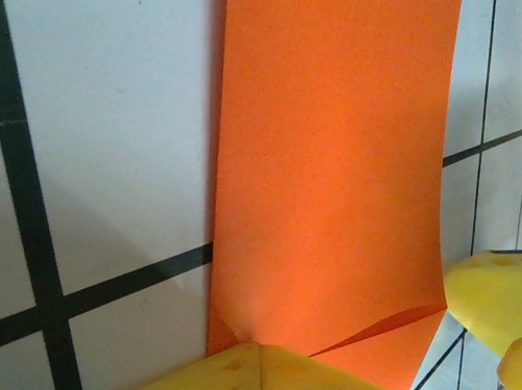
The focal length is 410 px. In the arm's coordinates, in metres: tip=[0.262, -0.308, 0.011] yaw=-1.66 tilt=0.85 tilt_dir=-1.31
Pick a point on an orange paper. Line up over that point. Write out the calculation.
Orange paper: at (338, 52)
Going straight down, the gripper lands at: (251, 364)
Gap right in the picture ≈ 0.028 m
Gap up in the picture ≈ 0.072 m
Picture right, in the arm's axes = (cos(yaw), sin(yaw)) = (cos(-1.66), sin(-1.66)) = (-0.089, -0.996)
Picture up, in the arm's axes = (-sin(yaw), cos(yaw)) = (0.996, -0.089)
Move = gap right × picture right + gap up × picture up = 0.028 × (-0.089, -0.996) + 0.072 × (0.996, -0.089) = (0.069, -0.034) m
Goal = tip + move = (0.262, -0.308) + (0.069, -0.034) = (0.331, -0.342) m
Distance to move = √(0.069² + (-0.034)²) = 0.077 m
Lined up to begin with (within 0.02 m)? 0.077 ≥ 0.02, so no
